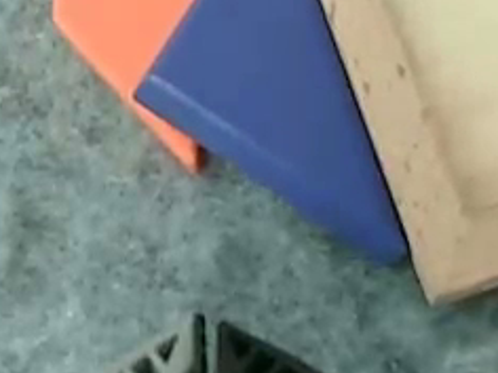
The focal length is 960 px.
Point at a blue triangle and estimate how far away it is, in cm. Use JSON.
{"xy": [247, 76], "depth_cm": 13.7}
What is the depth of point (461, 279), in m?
0.132
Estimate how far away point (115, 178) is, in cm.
14.2
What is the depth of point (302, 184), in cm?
13.5
